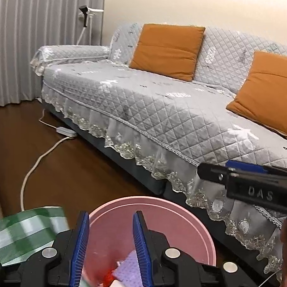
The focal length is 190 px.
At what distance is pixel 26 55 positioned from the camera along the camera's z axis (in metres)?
1.601

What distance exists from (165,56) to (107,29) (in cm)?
118.9

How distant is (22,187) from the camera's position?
705mm

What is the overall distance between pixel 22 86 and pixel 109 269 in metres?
1.999

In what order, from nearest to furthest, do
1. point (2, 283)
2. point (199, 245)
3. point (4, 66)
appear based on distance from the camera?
point (2, 283)
point (199, 245)
point (4, 66)

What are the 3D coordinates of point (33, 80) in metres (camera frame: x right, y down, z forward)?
(-1.147, -0.721, 1.772)

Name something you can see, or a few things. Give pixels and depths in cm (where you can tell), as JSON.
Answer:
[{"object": "grey quilted sofa", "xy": [158, 103], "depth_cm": 62.7}, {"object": "white cable", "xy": [36, 163]}, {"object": "pink bin", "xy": [190, 233], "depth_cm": 36.5}]

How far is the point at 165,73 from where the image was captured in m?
1.203

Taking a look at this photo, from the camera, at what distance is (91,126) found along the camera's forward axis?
933 mm

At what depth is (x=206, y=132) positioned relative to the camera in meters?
0.525

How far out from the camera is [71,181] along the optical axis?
2.669 ft

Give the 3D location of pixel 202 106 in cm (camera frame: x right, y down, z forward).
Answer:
(19.5, -12.4, 61.6)

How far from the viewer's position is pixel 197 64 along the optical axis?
117.3 centimetres

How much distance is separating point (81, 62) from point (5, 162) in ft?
3.558

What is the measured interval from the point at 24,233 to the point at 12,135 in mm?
1158

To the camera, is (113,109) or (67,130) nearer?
(113,109)

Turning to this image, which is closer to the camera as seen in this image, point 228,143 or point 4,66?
point 228,143

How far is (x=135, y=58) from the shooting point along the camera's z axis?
134.2cm
